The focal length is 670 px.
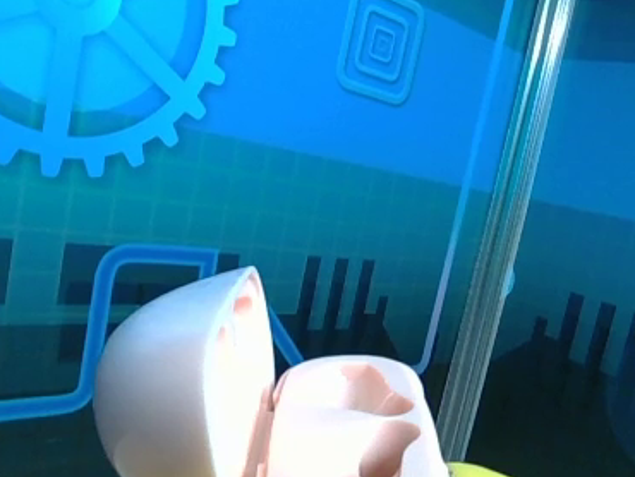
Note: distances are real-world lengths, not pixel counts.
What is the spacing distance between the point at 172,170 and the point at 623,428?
61.0 cm

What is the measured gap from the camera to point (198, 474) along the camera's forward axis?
0.203 ft

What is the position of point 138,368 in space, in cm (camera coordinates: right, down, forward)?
(-1.7, 1.3, 6.6)

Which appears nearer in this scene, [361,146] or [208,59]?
[208,59]

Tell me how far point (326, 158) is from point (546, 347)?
404 mm

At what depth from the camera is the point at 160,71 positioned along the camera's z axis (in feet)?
1.891

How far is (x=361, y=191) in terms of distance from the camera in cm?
76.1

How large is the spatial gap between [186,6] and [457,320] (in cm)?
56.5

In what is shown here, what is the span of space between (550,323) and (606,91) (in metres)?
0.308

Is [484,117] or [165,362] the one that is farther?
[484,117]

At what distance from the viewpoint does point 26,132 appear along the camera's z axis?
0.517 m

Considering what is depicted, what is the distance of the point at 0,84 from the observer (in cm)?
49.9

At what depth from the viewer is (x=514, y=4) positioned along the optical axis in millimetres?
865

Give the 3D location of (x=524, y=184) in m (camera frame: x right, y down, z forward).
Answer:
(0.283, -0.074, 0.901)

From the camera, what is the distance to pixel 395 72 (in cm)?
75.5

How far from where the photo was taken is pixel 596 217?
2.739 ft

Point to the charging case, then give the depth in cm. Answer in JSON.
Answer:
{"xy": [349, 472], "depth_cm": 7.0}

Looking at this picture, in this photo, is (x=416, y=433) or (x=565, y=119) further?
(x=565, y=119)
